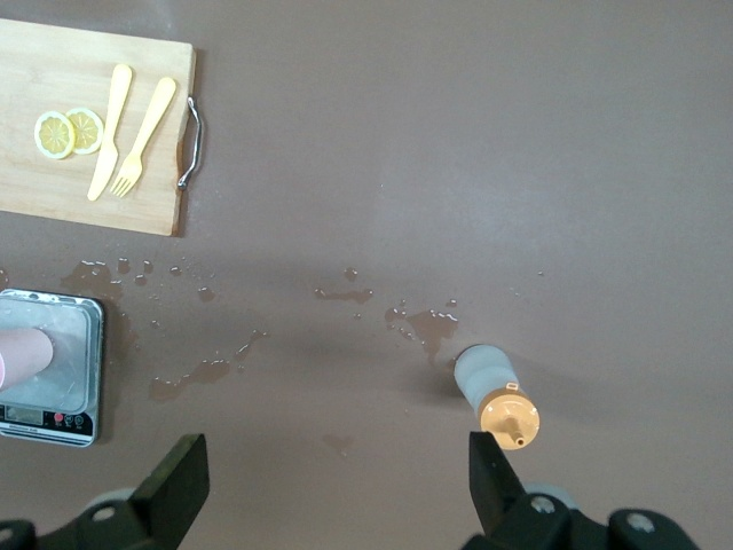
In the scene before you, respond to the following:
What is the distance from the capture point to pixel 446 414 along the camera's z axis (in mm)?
568

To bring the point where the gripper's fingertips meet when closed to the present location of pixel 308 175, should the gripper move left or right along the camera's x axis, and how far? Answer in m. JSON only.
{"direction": "left", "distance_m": 0.065}

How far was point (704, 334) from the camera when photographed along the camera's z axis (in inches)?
20.88

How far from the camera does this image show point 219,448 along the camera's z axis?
1.970 feet

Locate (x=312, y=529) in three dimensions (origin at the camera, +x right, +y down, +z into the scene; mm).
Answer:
(-78, 345, 599)

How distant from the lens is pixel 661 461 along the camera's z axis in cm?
54.9

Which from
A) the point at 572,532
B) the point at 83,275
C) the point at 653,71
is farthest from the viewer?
the point at 83,275

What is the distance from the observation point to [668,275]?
52.8cm

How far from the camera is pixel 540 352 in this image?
0.551 meters

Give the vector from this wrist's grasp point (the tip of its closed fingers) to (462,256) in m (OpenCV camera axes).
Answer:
(0.126, -0.085, 0.385)

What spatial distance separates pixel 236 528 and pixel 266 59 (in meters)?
0.626

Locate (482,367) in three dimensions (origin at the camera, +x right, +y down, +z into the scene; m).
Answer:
(0.126, 0.100, 0.490)

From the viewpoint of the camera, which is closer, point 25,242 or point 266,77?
point 266,77

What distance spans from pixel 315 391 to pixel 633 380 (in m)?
0.400

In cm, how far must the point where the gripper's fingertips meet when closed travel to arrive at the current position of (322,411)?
43.8

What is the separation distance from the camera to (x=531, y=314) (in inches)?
21.55

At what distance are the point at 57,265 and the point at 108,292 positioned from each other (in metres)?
0.081

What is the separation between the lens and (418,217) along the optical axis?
0.549m

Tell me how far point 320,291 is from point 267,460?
0.793 feet

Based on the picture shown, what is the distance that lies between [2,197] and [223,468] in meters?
0.463

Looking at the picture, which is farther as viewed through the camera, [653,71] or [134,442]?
[134,442]

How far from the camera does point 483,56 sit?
0.525m

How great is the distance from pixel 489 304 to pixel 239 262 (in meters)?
0.322

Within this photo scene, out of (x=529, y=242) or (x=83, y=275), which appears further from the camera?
(x=83, y=275)

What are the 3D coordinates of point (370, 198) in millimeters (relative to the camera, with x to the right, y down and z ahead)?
(2, -97, 552)

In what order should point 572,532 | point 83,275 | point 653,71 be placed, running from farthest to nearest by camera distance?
point 83,275 → point 653,71 → point 572,532

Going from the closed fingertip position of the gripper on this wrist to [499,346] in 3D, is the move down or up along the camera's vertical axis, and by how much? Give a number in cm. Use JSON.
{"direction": "down", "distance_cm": 2.8}
